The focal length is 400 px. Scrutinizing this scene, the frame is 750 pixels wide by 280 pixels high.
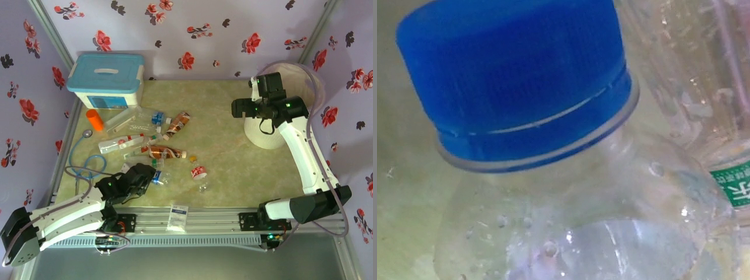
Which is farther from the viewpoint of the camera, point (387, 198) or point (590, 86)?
point (387, 198)

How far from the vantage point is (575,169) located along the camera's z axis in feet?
0.247

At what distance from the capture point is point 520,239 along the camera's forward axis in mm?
76

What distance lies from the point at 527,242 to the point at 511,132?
0.85 inches

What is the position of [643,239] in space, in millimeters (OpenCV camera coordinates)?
(15, 19, 72)

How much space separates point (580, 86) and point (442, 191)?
56 millimetres

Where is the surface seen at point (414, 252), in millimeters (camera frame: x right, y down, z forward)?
(-39, 30, 106)

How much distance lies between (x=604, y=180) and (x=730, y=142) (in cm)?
4.6

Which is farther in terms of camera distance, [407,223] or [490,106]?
[407,223]

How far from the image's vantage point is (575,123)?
70 mm

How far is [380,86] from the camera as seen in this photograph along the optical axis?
9.3 centimetres

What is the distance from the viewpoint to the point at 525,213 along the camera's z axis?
78mm

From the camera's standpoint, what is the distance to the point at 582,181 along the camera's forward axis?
2.97 inches

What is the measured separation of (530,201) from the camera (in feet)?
0.255

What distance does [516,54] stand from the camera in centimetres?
6.5

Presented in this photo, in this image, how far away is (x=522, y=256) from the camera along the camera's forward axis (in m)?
0.075

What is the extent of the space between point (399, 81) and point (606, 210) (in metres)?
0.057

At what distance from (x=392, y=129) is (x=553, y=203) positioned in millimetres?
45

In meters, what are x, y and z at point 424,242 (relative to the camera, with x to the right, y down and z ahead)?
(-0.037, 0.027, 0.107)
